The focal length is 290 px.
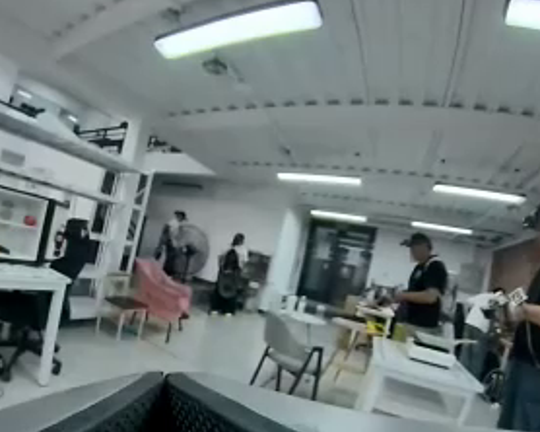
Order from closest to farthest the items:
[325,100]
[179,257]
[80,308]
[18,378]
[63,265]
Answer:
[18,378], [63,265], [80,308], [325,100], [179,257]

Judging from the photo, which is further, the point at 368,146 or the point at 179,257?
the point at 179,257

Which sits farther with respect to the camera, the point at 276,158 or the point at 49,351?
the point at 276,158

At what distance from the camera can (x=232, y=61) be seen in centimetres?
256.6

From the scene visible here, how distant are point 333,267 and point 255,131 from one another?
9.991 feet

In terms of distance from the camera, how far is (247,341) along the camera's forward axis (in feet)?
12.288

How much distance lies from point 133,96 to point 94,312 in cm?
260.7

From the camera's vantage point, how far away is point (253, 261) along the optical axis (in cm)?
514.9

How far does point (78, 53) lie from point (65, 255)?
7.095 feet

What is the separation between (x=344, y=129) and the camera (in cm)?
362.5

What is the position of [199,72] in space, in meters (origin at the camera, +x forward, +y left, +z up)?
(2.763, 0.630, 1.447)

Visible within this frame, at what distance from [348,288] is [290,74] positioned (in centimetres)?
417.3

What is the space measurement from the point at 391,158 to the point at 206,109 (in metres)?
2.586

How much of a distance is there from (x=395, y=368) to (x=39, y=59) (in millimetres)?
3693

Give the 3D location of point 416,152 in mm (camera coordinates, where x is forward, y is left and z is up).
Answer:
(3927, -1922, 799)

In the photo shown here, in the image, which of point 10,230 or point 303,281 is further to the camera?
point 303,281

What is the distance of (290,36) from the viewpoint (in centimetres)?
219.6

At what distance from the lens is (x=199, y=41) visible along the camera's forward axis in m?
1.793

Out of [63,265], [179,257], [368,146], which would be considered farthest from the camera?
[179,257]

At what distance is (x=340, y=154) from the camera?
441.1 cm

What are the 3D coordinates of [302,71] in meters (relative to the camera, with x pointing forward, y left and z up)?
(2.642, -0.343, 1.291)

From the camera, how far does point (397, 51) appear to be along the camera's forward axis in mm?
2219

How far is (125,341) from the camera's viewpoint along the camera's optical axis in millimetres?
2437
